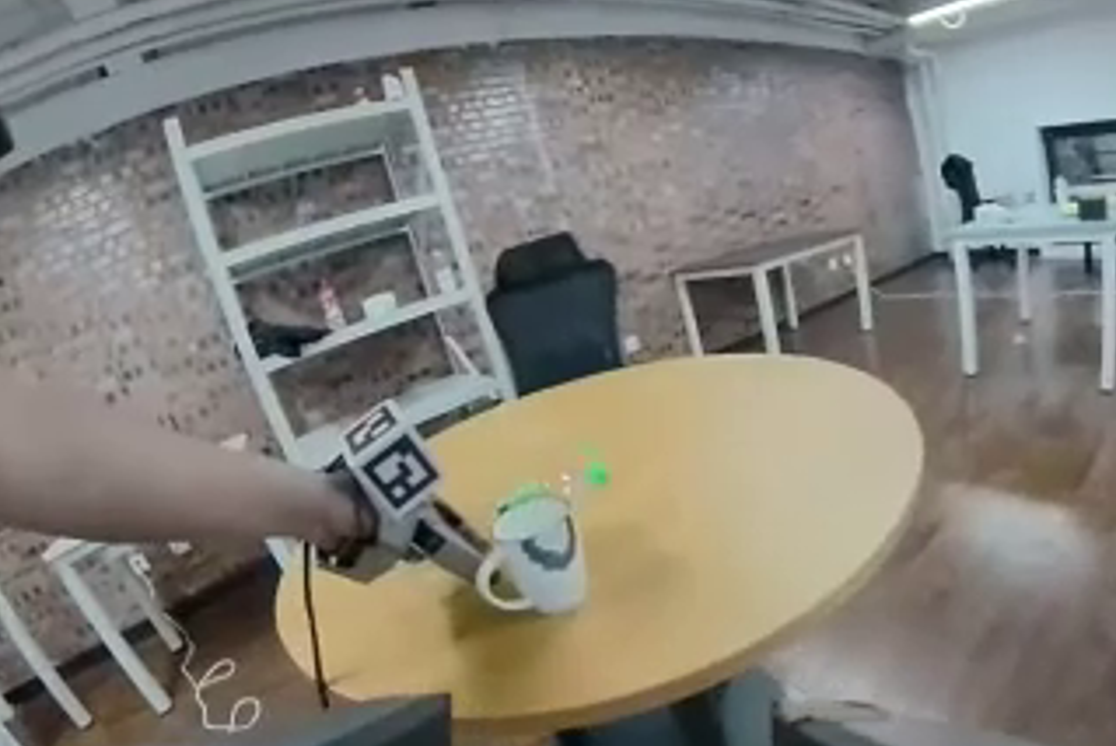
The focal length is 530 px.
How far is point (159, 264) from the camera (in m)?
1.885
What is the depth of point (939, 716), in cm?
92.6
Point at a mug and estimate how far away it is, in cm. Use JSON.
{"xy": [540, 544], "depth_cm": 44.0}
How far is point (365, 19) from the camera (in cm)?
208.8
